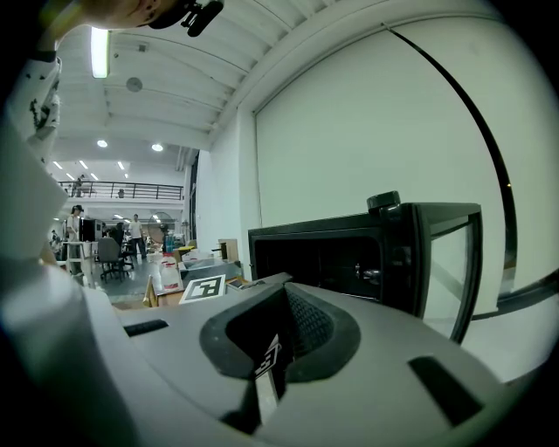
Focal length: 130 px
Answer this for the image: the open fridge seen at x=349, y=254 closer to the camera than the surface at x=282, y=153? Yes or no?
yes
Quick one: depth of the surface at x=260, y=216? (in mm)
1344 mm
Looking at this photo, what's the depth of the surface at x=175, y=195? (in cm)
514.0 cm
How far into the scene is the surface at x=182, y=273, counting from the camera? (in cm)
80.0 cm
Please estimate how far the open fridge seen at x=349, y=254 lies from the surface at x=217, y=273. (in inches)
39.4 in
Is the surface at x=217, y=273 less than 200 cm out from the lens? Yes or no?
yes
